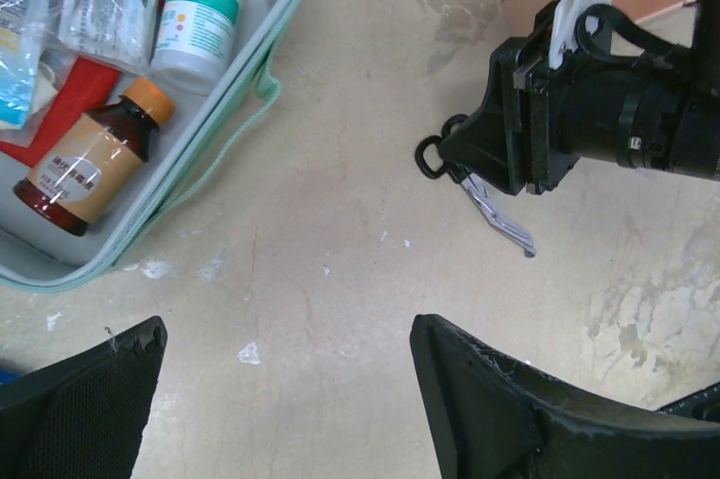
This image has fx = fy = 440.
Find a brown bottle. Give the pixel, then the depth in m. Not visible? Then just say not visible.
x=88, y=164, 0.24 metres
